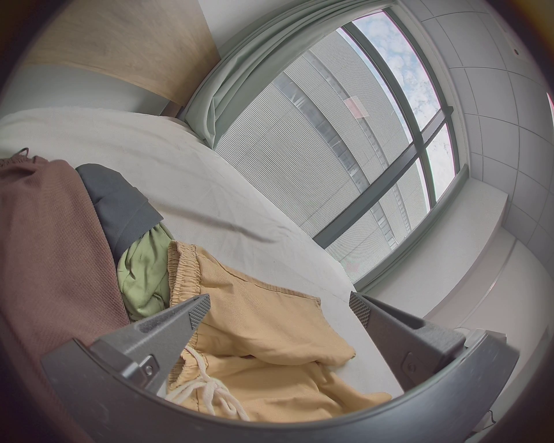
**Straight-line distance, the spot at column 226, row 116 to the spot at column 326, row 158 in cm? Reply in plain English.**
Between the spot at column 226, row 116 and the spot at column 326, row 158, the distance is 81.0 cm.

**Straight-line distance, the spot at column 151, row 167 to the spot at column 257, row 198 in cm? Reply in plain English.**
Between the spot at column 151, row 167 and the spot at column 257, row 198, the distance is 63.3 cm.

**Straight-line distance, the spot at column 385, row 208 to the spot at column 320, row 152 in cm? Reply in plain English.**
Between the spot at column 385, row 208 and the spot at column 320, row 152, the distance is 97.0 cm.

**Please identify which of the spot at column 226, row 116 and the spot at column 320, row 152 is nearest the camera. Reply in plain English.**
Of the two, the spot at column 226, row 116 and the spot at column 320, row 152, the one nearest the camera is the spot at column 226, row 116.

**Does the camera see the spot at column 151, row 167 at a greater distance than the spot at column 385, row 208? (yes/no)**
no

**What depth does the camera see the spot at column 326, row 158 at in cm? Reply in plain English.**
From where the picture was taken, the spot at column 326, row 158 is about 113.3 cm away.

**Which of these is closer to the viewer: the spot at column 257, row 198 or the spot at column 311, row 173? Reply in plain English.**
Looking at the spot at column 257, row 198 and the spot at column 311, row 173, the camera sits closer to the spot at column 257, row 198.

